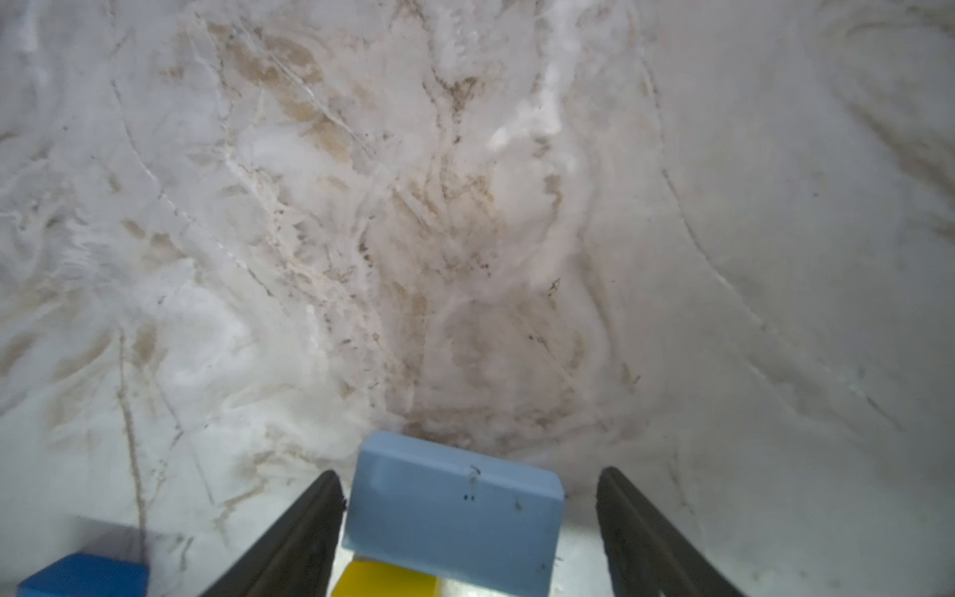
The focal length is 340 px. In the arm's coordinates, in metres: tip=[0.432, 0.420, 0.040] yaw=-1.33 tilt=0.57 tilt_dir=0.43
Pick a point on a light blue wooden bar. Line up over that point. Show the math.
Light blue wooden bar: at (453, 511)
Spot straight below the gripper: (468, 482)
Offset right in the image ≈ -0.005 m
Offset up in the image ≈ -0.008 m
Image right, in the arm's axes = (cos(yaw), sin(yaw)) = (cos(-1.33), sin(-1.33)) = (0.238, -0.971)
Image up, in the arm's axes = (-sin(yaw), cos(yaw)) = (0.971, 0.238)
Move = offset right × image right + offset up × image up = -0.005 × (0.238, -0.971) + (-0.008) × (0.971, 0.238) = (-0.009, 0.003) m
New position = tip + move = (0.432, 0.420) + (-0.009, 0.003) = (0.423, 0.423) m
Distance to move = √((-0.009)² + 0.003²) = 0.009 m
Lined up to begin with (within 0.02 m)? 0.009 < 0.02, so yes
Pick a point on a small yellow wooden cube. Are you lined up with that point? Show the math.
Small yellow wooden cube: at (384, 578)
Spot straight below the gripper: (468, 482)
Offset right in the image ≈ -0.028 m
Offset up in the image ≈ -0.031 m
Image right, in the arm's axes = (cos(yaw), sin(yaw)) = (cos(-1.33), sin(-1.33)) = (0.238, -0.971)
Image up, in the arm's axes = (-sin(yaw), cos(yaw)) = (0.971, 0.238)
Move = offset right × image right + offset up × image up = -0.028 × (0.238, -0.971) + (-0.031) × (0.971, 0.238) = (-0.037, 0.020) m
New position = tip + move = (0.432, 0.420) + (-0.037, 0.020) = (0.395, 0.440) m
Distance to move = √((-0.037)² + 0.020²) = 0.042 m
Lined up (within 0.02 m)? 0.042 ≥ 0.02, so no
